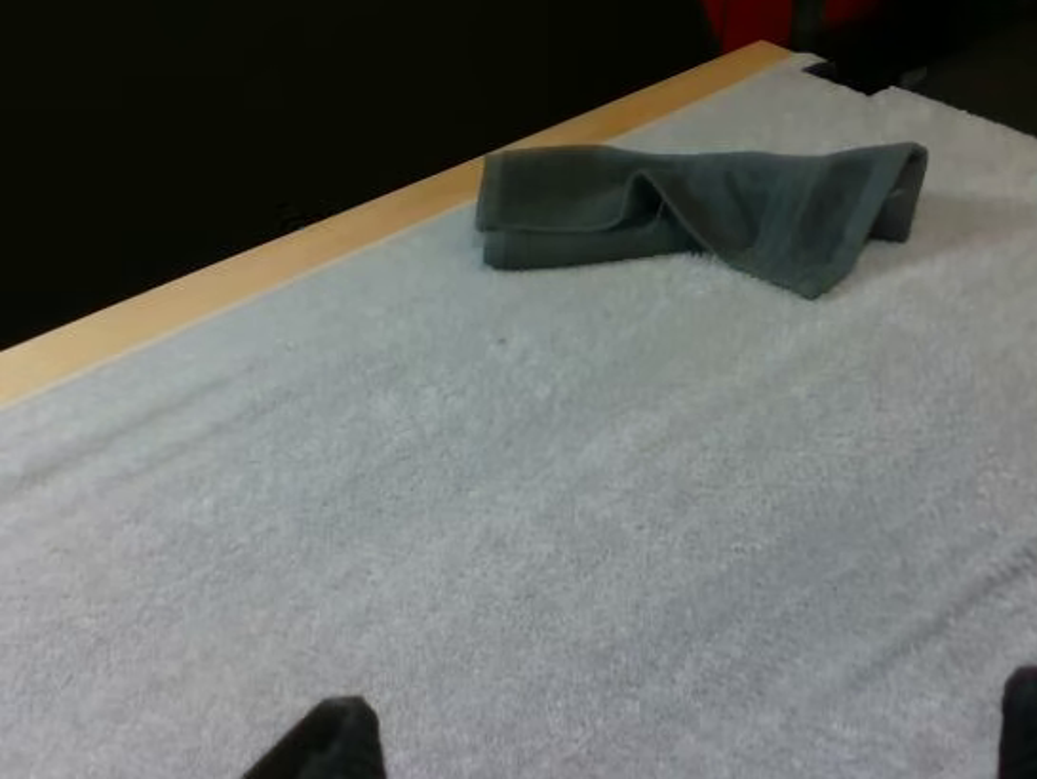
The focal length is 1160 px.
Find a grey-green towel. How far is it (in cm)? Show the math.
Position in the image: (792, 221)
Endpoints: (478, 225), (912, 220)
Span in pixels = sqrt((912 - 478)^2 + (225 - 220)^2) = 434 px
Real span: about 24.6 cm
Distance = focal length * real span / span in pixels = 1160 * 24.6 / 434 = 65.8 cm
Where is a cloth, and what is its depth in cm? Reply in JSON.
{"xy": [653, 517], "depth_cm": 49.3}
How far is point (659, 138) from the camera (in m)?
0.767
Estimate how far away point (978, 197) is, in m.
0.666
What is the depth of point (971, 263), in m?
0.618
